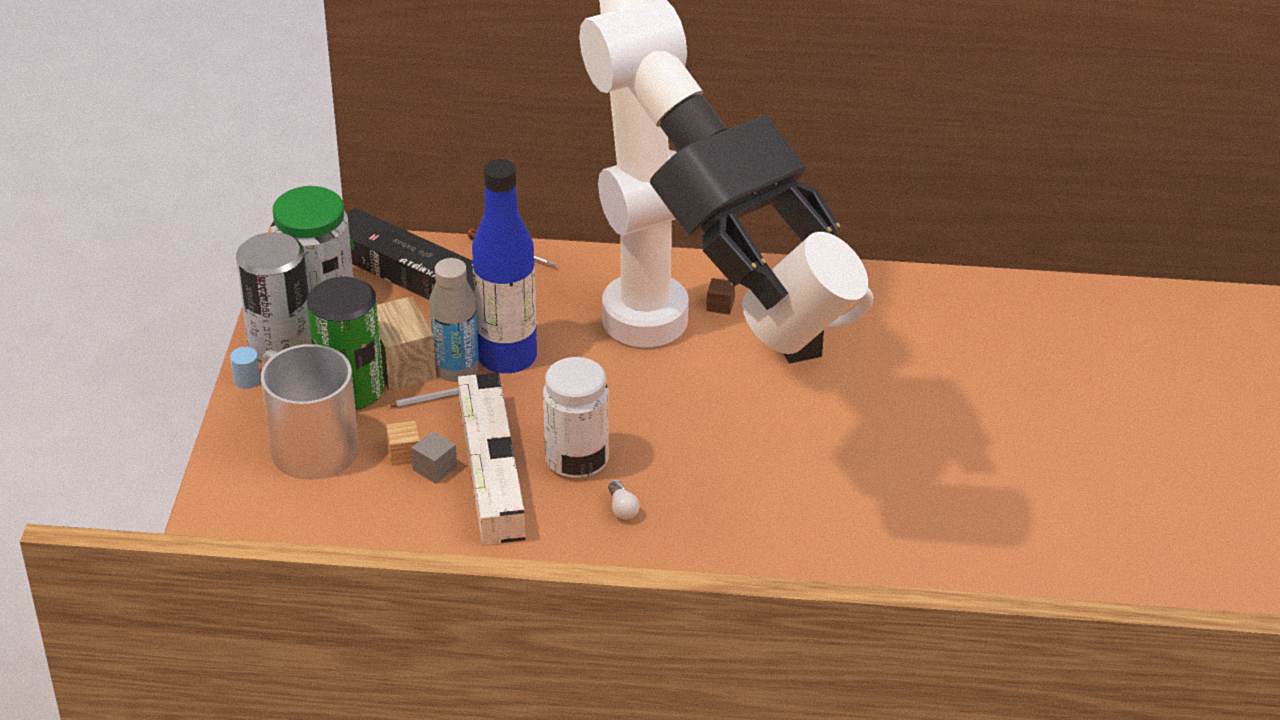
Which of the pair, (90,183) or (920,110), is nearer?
(920,110)

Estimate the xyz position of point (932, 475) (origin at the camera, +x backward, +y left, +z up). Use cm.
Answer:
(-230.7, -27.8, -11.0)

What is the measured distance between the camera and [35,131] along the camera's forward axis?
166.58 inches

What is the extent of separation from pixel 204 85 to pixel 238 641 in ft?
8.43

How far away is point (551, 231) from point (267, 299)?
0.72 m

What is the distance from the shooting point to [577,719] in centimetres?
193.6

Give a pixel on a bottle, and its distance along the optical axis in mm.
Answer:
(504, 277), 2334 mm

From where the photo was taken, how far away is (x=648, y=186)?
2.33 metres

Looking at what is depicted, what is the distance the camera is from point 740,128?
2101 mm

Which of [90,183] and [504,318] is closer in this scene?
[504,318]

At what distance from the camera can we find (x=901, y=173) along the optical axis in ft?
9.59

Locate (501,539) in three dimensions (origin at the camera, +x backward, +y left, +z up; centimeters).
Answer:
(-223.2, 12.7, -16.5)

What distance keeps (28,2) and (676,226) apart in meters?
2.00

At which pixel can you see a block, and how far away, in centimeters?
[401, 441], 229.7 centimeters

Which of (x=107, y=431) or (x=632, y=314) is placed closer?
(x=632, y=314)

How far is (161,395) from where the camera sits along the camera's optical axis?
3712mm

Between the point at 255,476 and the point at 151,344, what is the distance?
5.116 feet

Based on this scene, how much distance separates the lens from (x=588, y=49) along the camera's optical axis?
212.3cm

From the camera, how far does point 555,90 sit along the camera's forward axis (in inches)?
113.87
